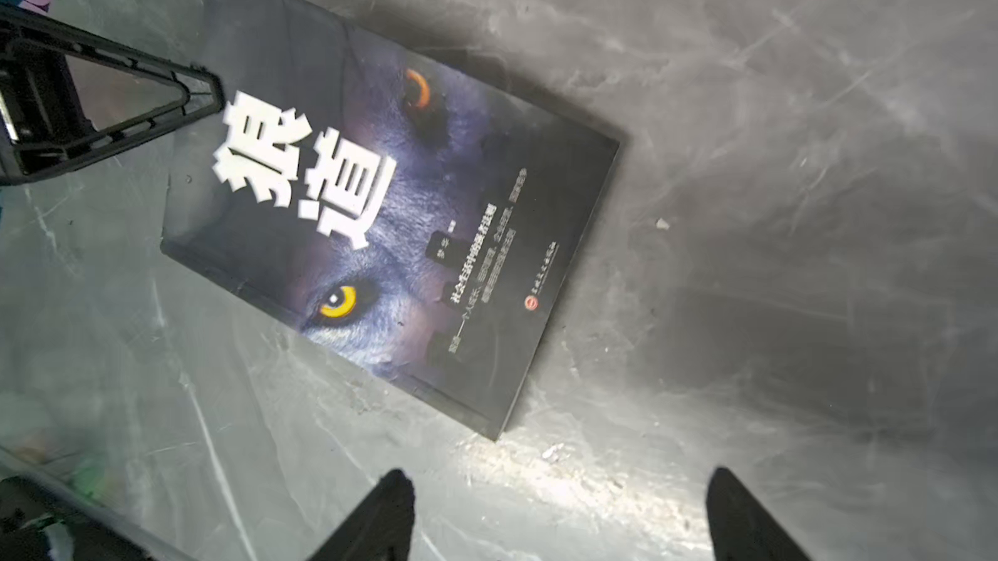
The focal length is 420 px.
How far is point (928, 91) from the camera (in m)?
0.169
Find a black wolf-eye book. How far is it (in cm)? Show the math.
Position in the image: (382, 197)
Edges: (298, 331), (423, 56)
Apparent size = √((423 - 298)² + (331 - 56)²) = 302 px
Physical size ≈ 14.6 cm
Depth = focal length × physical size / apparent size = 420 × 14.6 / 302 = 20.3 cm
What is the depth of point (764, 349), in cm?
17.8
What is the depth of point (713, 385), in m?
0.183
